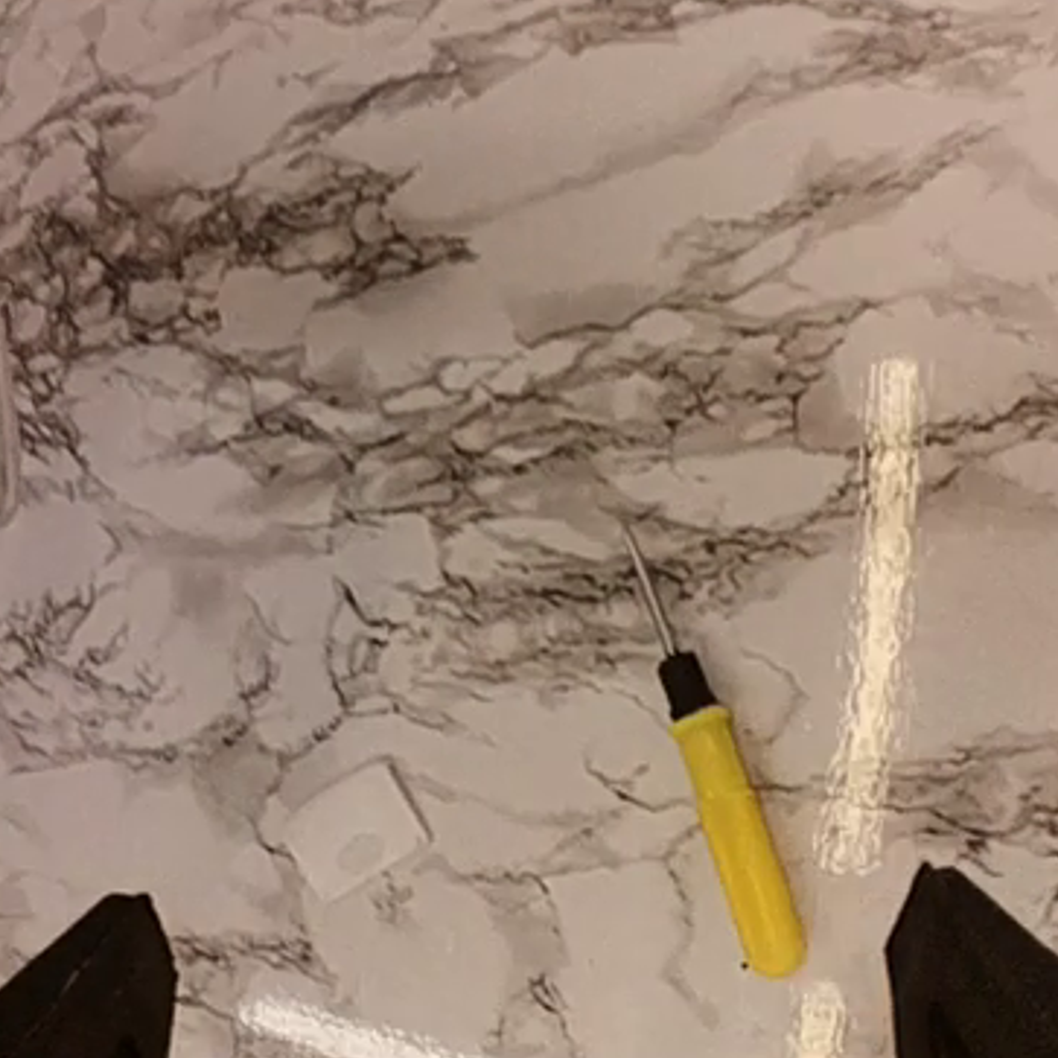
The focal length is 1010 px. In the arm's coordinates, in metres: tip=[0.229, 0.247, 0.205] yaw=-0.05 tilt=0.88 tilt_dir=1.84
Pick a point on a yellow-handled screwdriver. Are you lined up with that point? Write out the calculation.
Yellow-handled screwdriver: at (730, 811)
Where the gripper would land if lowered straight down: (760, 844)
Gap right in the picture ~ -0.008 m
Gap up in the picture ~ 0.010 m
Picture right, in the arm's axes = (cos(yaw), sin(yaw)) = (cos(-0.05), sin(-0.05)) = (0.999, -0.050)
Picture up, in the arm's axes = (-sin(yaw), cos(yaw)) = (0.050, 0.999)
Move = gap right * picture right + gap up * picture up = -0.008 * (0.999, -0.050) + 0.010 * (0.050, 0.999) = (-0.007, 0.010) m
Goal = tip + move = (0.229, 0.247) + (-0.007, 0.010) = (0.222, 0.257) m
Distance to move = sqrt((-0.007)**2 + 0.010**2) = 0.012 m
Lined up (within 0.02 m)? 0.012 < 0.02, so yes
